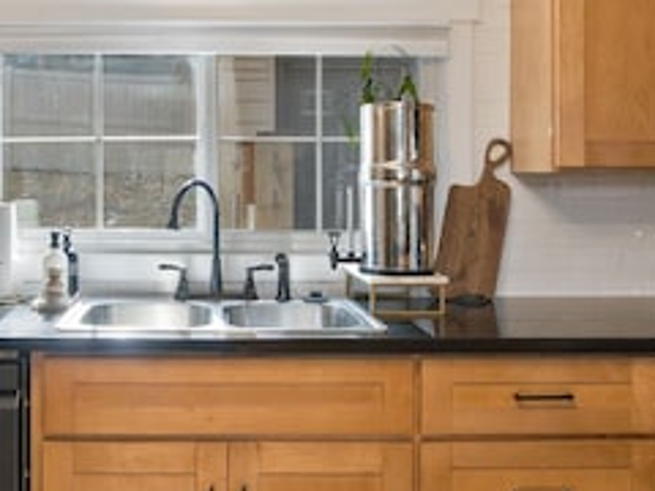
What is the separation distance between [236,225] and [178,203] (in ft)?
1.19

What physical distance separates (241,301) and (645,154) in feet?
3.93

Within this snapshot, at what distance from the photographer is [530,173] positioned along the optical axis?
2.86 metres

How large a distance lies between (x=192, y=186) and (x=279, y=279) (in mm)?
378

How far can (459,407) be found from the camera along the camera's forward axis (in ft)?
7.54

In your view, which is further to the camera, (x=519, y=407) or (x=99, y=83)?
(x=99, y=83)

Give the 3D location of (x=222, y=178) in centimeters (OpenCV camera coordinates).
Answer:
(-34, -22, 299)

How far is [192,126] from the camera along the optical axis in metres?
2.97

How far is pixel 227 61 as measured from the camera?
2945 mm

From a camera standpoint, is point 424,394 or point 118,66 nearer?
point 424,394

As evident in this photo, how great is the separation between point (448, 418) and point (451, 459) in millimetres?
96

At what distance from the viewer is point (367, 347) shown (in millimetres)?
2249

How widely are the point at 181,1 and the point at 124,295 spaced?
919 millimetres

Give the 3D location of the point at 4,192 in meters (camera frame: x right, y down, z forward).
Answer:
(-1.04, -0.17, 2.91)

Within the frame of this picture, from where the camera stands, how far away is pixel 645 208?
9.95ft

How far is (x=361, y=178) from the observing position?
2677 mm

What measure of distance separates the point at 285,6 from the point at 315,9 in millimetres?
93

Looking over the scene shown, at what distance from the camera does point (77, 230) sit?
2930 mm

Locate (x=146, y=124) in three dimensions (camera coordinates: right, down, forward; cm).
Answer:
(-59, -39, 295)

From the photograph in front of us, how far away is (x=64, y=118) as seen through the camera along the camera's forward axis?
2.92m
